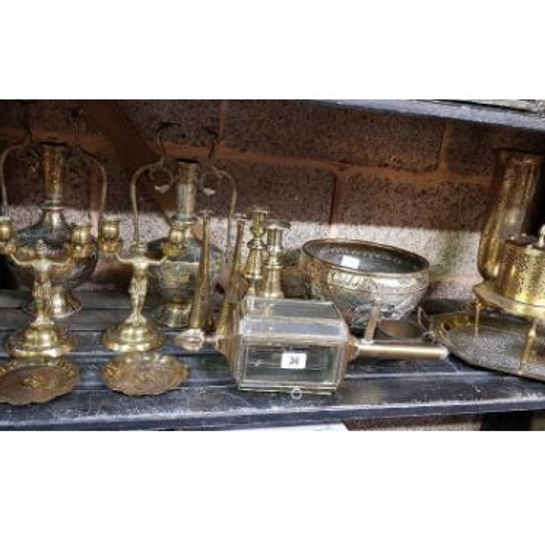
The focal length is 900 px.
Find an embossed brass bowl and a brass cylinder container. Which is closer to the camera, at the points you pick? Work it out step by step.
Embossed brass bowl: pixel (364, 278), depth ≈ 164.9 cm
Brass cylinder container: pixel (509, 205), depth ≈ 184.4 cm
Comparison: 164.9 < 184.4
Closer to the camera: embossed brass bowl
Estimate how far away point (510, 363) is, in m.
1.68
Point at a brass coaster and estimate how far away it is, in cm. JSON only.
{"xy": [29, 380], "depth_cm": 144.0}
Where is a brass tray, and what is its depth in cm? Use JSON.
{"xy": [542, 358], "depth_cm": 170.7}
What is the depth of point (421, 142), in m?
1.96
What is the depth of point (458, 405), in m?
1.55
